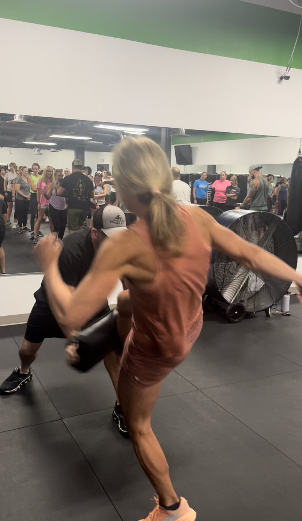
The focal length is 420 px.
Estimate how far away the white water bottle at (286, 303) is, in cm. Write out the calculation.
Endpoints: (285, 294), (285, 314)
Actual size ≈ 22.2 cm
Size in the image = 314 - 294 = 20 px
Depth = focal length · actual size / size in the image = 420 · 22.2 / 20 = 466.2 cm
